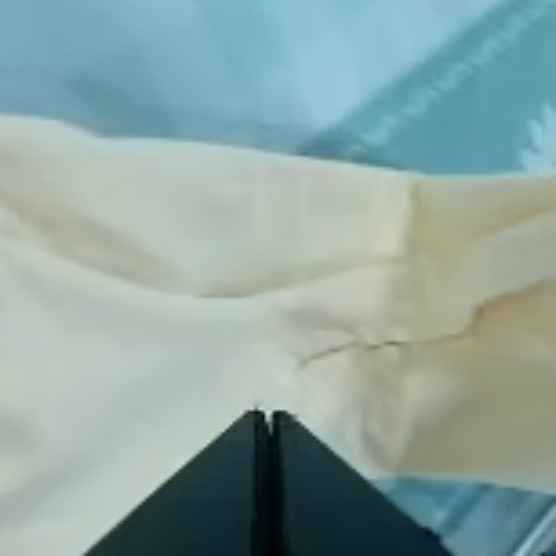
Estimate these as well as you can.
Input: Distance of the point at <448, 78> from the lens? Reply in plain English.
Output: Relative to the camera, the point at <448, 78> sits at a depth of 19.9 in.
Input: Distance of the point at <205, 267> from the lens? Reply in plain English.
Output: Relative to the camera, the point at <205, 267> sits at a depth of 15.5 in.
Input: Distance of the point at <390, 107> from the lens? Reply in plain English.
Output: Relative to the camera, the point at <390, 107> sits at a depth of 18.8 in.
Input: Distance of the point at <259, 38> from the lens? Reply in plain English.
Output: Relative to the camera, the point at <259, 38> sits at a depth of 16.4 in.
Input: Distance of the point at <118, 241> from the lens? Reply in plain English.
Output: Relative to the camera, the point at <118, 241> sits at a depth of 14.3 in.
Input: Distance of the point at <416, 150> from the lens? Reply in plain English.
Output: Relative to the camera, the point at <416, 150> sits at a depth of 19.4 in.
